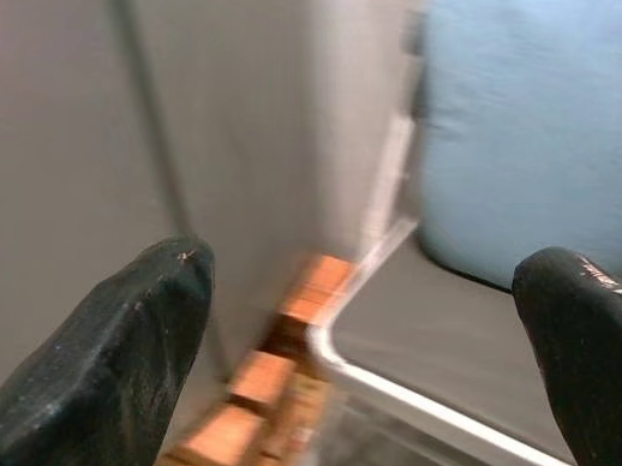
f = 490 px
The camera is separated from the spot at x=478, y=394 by 51.8 centimeters.
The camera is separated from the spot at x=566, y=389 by 8.2 centimeters.
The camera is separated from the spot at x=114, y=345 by 6.4 centimeters.
